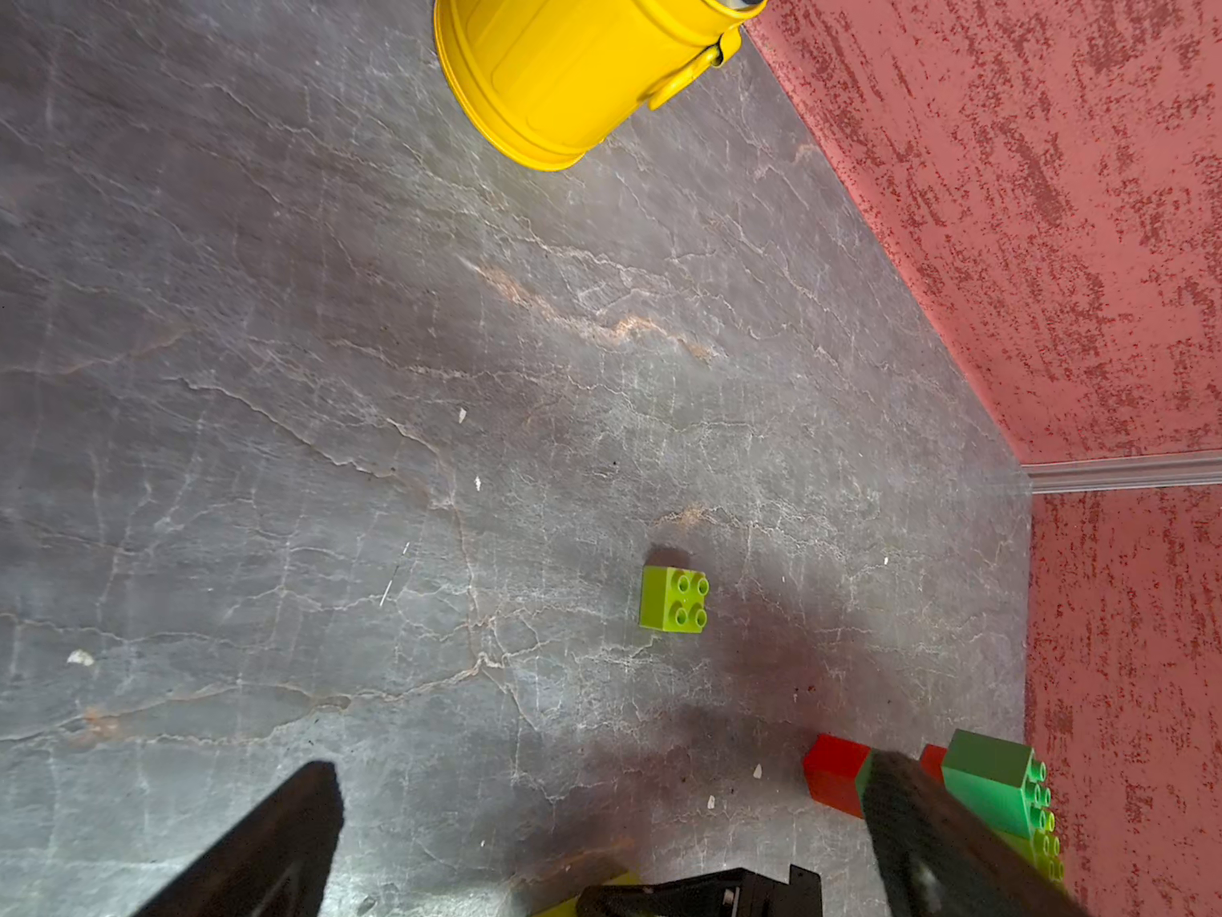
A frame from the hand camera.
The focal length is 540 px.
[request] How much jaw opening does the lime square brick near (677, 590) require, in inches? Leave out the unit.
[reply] 1.4
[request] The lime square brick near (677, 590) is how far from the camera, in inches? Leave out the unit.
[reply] 11.3
